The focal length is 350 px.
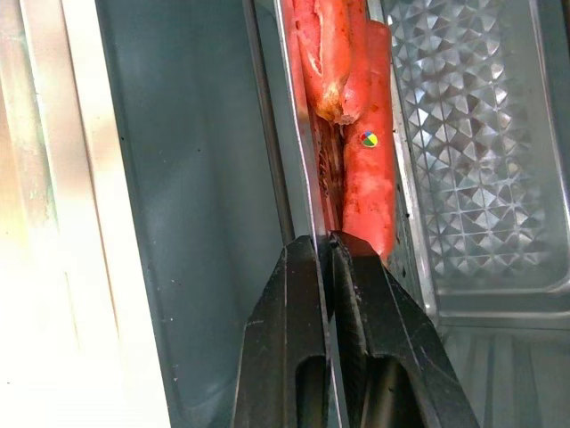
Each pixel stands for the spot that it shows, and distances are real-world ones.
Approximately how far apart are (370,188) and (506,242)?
0.537ft

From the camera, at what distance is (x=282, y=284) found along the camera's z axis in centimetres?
7.1

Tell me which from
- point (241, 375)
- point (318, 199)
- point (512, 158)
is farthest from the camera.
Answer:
point (512, 158)

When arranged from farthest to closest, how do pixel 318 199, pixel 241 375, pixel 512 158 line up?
pixel 512 158 → pixel 318 199 → pixel 241 375

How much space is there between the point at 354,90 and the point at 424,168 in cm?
15.3

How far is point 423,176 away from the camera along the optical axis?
0.236 m

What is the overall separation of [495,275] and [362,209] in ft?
0.560

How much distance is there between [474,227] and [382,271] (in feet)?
0.615

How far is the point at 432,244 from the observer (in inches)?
9.46

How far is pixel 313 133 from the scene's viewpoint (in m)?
0.105

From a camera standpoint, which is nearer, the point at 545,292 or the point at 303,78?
the point at 303,78

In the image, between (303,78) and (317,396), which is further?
(303,78)

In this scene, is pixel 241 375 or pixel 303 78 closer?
pixel 241 375

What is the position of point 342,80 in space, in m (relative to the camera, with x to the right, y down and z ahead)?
(0.017, -0.037, 0.098)

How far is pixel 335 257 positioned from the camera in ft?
0.286

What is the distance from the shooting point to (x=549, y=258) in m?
0.211

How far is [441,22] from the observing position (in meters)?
0.219

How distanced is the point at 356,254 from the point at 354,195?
0.115 feet

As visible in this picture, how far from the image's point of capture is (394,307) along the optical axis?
2.56 inches

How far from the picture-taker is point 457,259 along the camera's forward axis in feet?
0.773

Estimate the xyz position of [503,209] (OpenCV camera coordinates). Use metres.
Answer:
(0.140, -0.002, 0.219)

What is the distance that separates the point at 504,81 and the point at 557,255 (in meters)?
0.109

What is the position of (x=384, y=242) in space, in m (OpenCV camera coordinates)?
(0.031, 0.009, 0.106)
